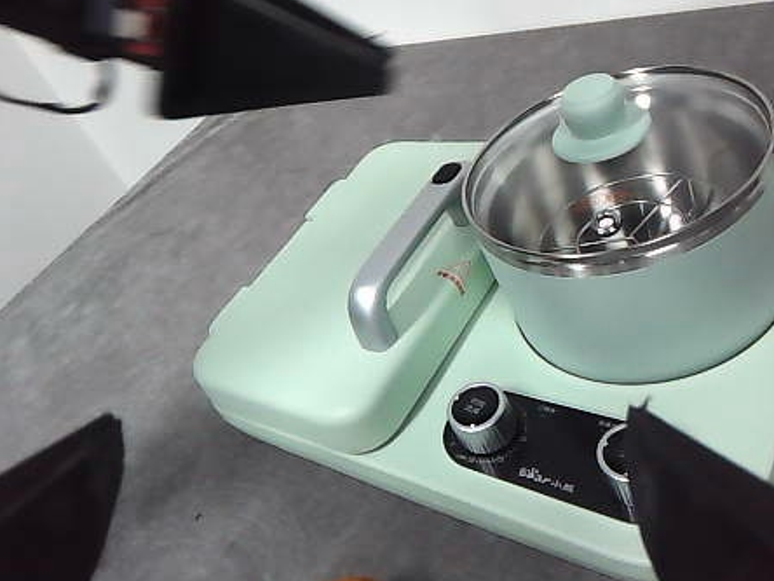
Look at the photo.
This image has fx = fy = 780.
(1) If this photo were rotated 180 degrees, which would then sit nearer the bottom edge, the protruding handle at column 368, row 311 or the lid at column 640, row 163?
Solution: the lid
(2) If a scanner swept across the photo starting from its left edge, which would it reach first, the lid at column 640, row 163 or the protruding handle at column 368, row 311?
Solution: the protruding handle
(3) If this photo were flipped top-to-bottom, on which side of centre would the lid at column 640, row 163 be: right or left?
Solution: right
